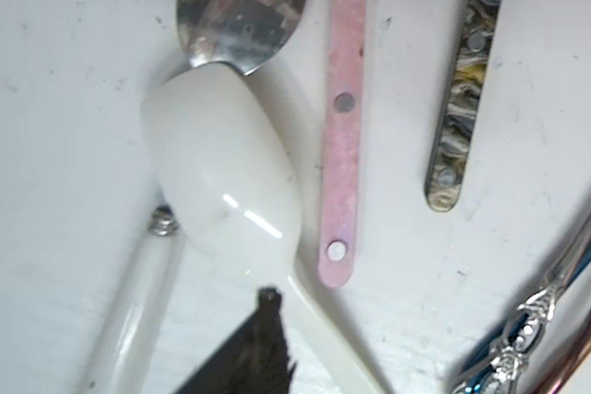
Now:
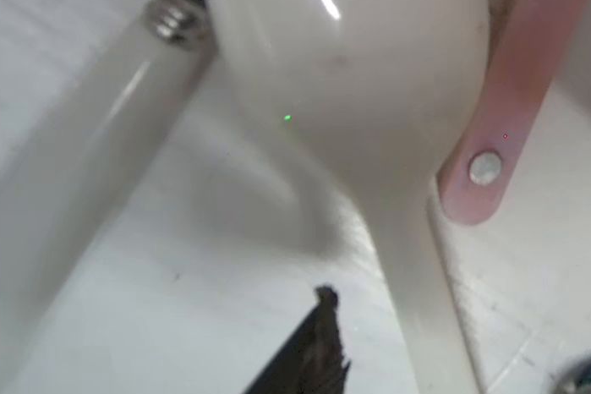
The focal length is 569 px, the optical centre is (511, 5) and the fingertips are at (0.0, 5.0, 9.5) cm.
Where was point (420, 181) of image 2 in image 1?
[295, 273]
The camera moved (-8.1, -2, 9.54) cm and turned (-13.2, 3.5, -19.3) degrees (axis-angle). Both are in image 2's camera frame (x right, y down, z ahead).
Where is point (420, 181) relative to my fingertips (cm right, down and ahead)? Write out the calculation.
Same point in image 1: (295, 273)
Lens distortion: small
Corrected for the turn = (295, 273) rotated by (13.2, -3.5, 19.3) degrees = (216, 47)
Shift in x = 216 − 420 = -204 px
Pixels from centre = 216 − 511 = -295 px
Depth = (focal length × move right − pixels from centre × move ahead) / shift = (569 × (-8.1) − (-295) × 9.54) / (-204) = (-4608.9 − (-2814.3)) / (-204) = -1794.6 / (-204) = 8.8 cm
Right of the camera = (x − centre x) × depth / focal length = (420 − 511) × 8.8 / 569 = -1.4 cm
Down from the camera = (y − centre y) × depth / focal length = (181 − 5) × 8.8 / 569 = 2.7 cm
Offset = (right, down, depth) − fingertips = (-1.4, 2.7, 8.8) − (0.0, 5.0, 9.5) = (-1.4, -2.3, -0.7) cm
Between the fingers? no
